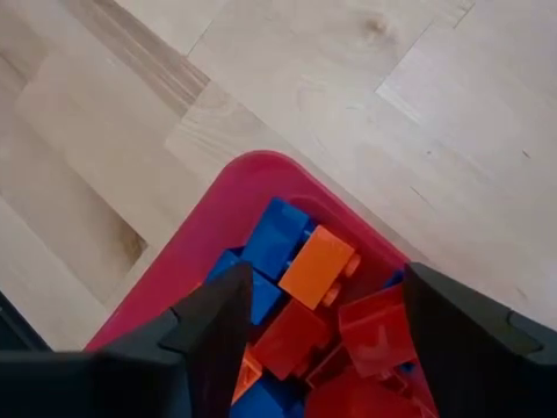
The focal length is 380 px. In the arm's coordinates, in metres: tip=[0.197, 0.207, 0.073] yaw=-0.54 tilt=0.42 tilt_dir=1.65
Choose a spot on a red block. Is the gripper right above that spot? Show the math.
Red block: pixel (296, 334)
Spot straight below the gripper: (346, 255)
Error right in the image ≈ -0.021 m
Error up in the image ≈ -0.033 m
Image right, in the arm's axes = (cos(yaw), sin(yaw)) = (cos(-0.54), sin(-0.54)) = (0.858, -0.514)
Image up, in the arm's axes = (-sin(yaw), cos(yaw)) = (0.514, 0.858)
Move = error right · image right + error up · image up = -0.021 · (0.858, -0.514) + (-0.033) · (0.514, 0.858) = (-0.035, -0.018) m
Target = tip + move = (0.197, 0.207) + (-0.035, -0.018) = (0.162, 0.189) m
Distance to move = √((-0.035)² + (-0.018)²) = 0.039 m
Lined up (within 0.02 m)? 0.039 ≥ 0.02, so no
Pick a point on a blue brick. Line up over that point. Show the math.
Blue brick: pixel (283, 228)
Spot straight below the gripper: (346, 255)
Error right in the image ≈ -0.026 m
Error up in the image ≈ 0.011 m
Image right, in the arm's axes = (cos(yaw), sin(yaw)) = (cos(-0.54), sin(-0.54)) = (0.858, -0.514)
Image up, in the arm's axes = (-sin(yaw), cos(yaw)) = (0.514, 0.858)
Move = error right · image right + error up · image up = -0.026 · (0.858, -0.514) + 0.011 · (0.514, 0.858) = (-0.017, 0.023) m
Target = tip + move = (0.197, 0.207) + (-0.017, 0.023) = (0.180, 0.230) m
Distance to move = √((-0.017)² + 0.023²) = 0.029 m
Already lined up (within 0.02 m)? 0.029 ≥ 0.02, so no
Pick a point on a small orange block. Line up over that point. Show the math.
Small orange block: pixel (319, 262)
Spot straight below the gripper: (346, 255)
Error right in the image ≈ -0.011 m
Error up in the image ≈ -0.003 m
Image right, in the arm's axes = (cos(yaw), sin(yaw)) = (cos(-0.54), sin(-0.54)) = (0.858, -0.514)
Image up, in the arm's axes = (-sin(yaw), cos(yaw)) = (0.514, 0.858)
Move = error right · image right + error up · image up = -0.011 · (0.858, -0.514) + (-0.003) · (0.514, 0.858) = (-0.011, 0.003) m
Target = tip + move = (0.197, 0.207) + (-0.011, 0.003) = (0.186, 0.210) m
Distance to move = √((-0.011)² + 0.003²) = 0.011 m
Already lined up (within 0.02 m)? 0.011 < 0.02, so yes
